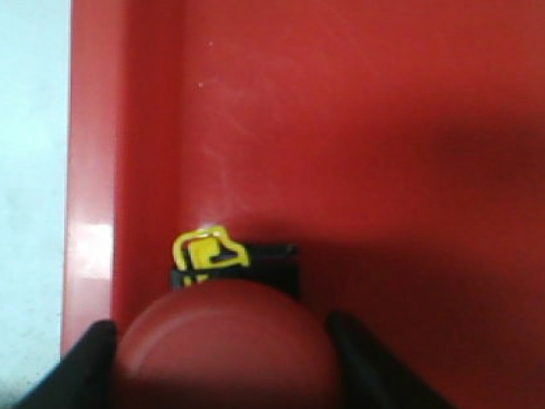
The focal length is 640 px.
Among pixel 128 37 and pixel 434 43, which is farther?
pixel 434 43

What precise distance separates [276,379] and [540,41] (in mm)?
131

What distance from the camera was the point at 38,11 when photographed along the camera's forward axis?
0.586ft

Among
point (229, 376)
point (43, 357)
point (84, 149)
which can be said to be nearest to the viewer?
point (229, 376)

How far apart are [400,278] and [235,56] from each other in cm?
7.6

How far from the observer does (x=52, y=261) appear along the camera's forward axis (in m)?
0.178

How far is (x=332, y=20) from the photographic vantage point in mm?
179

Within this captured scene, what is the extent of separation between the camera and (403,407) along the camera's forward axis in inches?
3.31

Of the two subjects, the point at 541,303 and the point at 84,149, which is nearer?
the point at 84,149

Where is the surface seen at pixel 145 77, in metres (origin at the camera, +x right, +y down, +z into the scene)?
(-0.031, -0.031, 0.156)

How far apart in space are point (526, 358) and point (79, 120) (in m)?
0.131

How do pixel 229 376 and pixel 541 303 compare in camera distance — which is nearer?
pixel 229 376

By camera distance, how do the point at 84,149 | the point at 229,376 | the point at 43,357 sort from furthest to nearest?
the point at 43,357 > the point at 84,149 > the point at 229,376

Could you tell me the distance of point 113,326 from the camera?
11.0 centimetres

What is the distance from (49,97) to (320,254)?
0.088 meters

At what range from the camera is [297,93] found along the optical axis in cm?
17.8

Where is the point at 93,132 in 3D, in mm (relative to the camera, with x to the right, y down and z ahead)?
(-42, -17, 147)

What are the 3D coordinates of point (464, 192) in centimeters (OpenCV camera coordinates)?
(5.1, -0.3, 17.9)

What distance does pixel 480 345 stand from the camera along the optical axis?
0.586 feet

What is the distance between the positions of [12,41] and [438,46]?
11.9 centimetres

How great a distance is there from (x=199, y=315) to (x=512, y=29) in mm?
130

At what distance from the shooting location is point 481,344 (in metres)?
0.179

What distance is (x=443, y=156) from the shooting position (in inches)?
7.04
